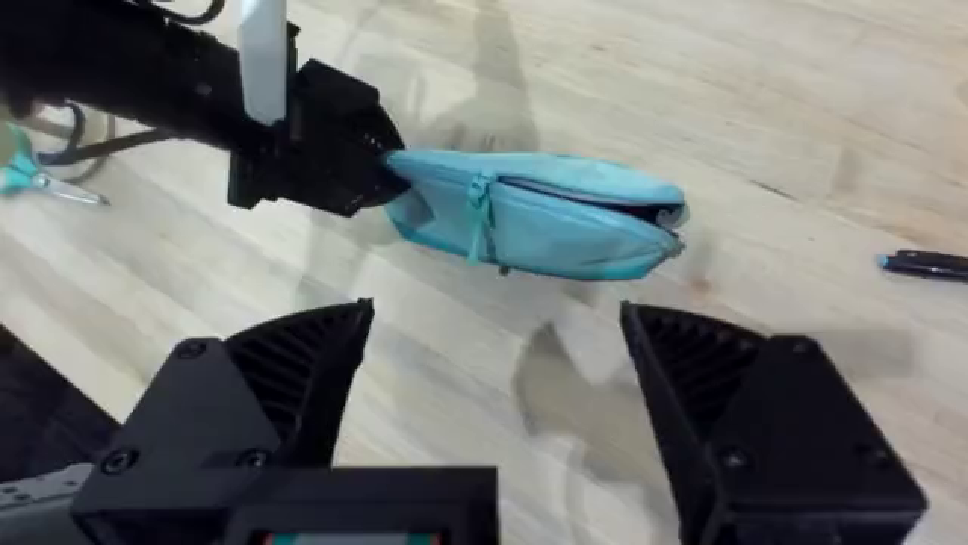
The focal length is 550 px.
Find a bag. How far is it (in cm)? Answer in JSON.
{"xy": [546, 214], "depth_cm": 35.5}
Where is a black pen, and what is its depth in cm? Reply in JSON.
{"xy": [923, 264], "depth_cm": 36.1}
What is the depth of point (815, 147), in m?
0.395
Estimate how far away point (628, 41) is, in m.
0.446
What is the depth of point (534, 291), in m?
0.442
